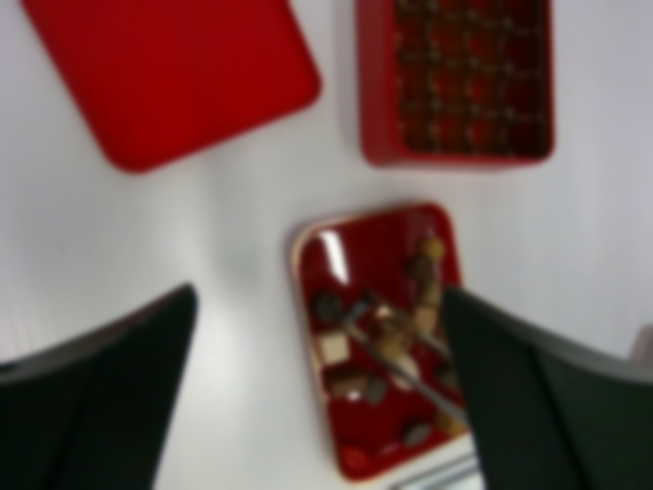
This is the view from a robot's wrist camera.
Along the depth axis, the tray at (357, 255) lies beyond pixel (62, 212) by 0.09m.
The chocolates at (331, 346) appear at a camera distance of 0.35m.
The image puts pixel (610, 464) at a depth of 0.07m.
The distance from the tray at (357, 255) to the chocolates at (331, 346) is 0.09m.
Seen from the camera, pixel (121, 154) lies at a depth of 0.30m.
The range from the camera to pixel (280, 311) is 0.35m.
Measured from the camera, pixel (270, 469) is 0.35m away.
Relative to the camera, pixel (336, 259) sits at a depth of 0.36m.
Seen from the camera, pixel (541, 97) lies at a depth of 0.39m.
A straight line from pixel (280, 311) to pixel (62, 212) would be 0.18m long.
